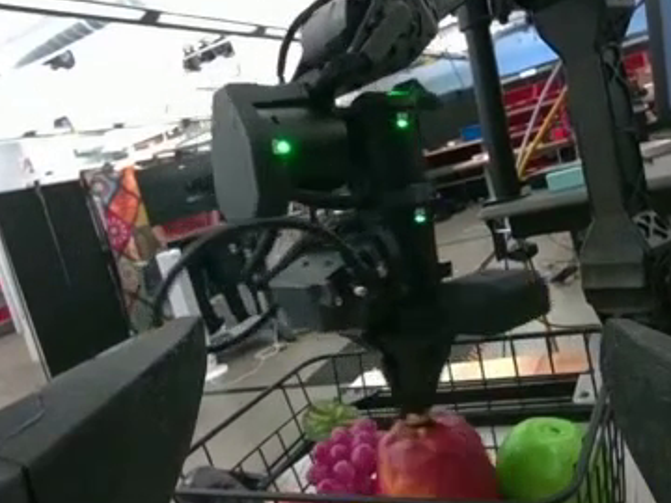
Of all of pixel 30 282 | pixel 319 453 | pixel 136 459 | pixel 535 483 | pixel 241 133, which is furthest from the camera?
pixel 30 282

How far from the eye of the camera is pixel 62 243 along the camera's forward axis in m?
4.83

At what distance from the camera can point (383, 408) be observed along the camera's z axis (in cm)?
69.9

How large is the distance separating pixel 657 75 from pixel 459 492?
634mm

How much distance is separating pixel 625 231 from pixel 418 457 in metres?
0.26

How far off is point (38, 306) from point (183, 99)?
2.08m

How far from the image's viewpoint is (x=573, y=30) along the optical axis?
49.4cm

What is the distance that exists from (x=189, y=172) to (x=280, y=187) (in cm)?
380.1

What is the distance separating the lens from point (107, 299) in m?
5.02

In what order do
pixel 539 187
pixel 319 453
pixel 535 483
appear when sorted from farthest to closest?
pixel 539 187 > pixel 319 453 > pixel 535 483

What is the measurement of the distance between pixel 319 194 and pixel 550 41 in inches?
11.58

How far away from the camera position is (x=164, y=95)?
5255 mm

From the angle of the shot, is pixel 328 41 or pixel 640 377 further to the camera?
pixel 328 41

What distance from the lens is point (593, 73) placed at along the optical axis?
49.0cm

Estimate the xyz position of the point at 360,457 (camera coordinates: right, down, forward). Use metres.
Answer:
(0.020, 0.157, 0.464)

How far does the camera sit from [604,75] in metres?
0.48

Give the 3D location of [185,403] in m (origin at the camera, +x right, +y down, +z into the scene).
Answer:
(-0.024, 0.024, 0.096)

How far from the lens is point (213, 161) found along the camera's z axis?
13.73 inches

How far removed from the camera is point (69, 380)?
0.08 m

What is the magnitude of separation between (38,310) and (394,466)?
16.067 ft

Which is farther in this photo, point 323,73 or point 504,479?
point 504,479

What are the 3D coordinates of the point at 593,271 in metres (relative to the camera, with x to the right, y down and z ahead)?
(0.225, 0.017, 0.519)

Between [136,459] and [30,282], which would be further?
[30,282]
